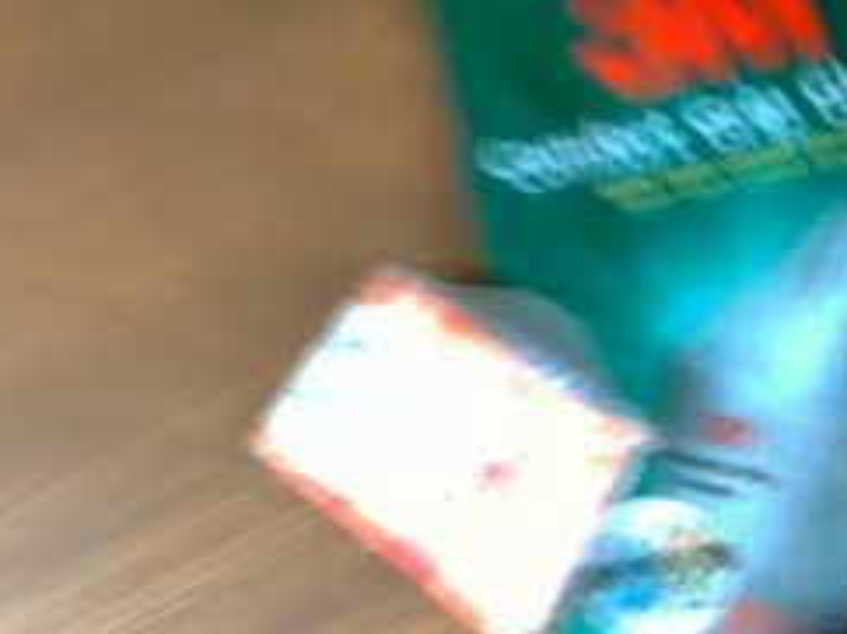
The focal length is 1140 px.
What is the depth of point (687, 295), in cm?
29.3
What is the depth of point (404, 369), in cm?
27.9
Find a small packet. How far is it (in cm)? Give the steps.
Location: (449, 432)
Edge pixels: (330, 326), (592, 531)
Size in the image = sqrt((592 - 330)^2 + (531 - 326)^2) = 333 px
Actual size: about 8.3 cm
Distance from the camera = focal length * actual size / size in the image = 1140 * 8.3 / 333 = 28.4 cm
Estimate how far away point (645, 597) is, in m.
0.270
